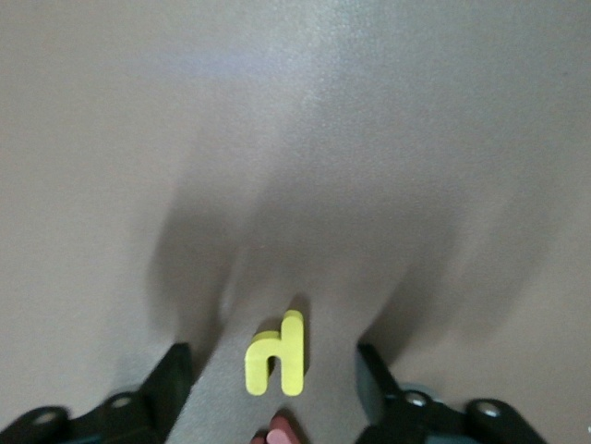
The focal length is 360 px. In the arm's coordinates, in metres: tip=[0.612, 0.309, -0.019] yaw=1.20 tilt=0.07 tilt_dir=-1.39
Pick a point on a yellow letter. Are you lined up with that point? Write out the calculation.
Yellow letter: at (286, 344)
Going straight down, the gripper lands at: (273, 353)
Gap right in the picture: about 0.008 m
Gap up in the picture: about 0.016 m
Picture right, in the arm's axes = (cos(yaw), sin(yaw)) = (cos(1.20), sin(1.20)) = (0.362, 0.932)
Picture up, in the arm's axes = (-sin(yaw), cos(yaw)) = (-0.932, 0.362)
Move = gap right * picture right + gap up * picture up = 0.008 * (0.362, 0.932) + 0.016 * (-0.932, 0.362) = (-0.012, 0.013) m
Goal = tip + move = (0.612, 0.309) + (-0.012, 0.013) = (0.600, 0.322) m
Distance to move = sqrt((-0.012)^2 + 0.013^2) = 0.018 m
Lined up (within 0.02 m)? 0.018 < 0.02, so yes
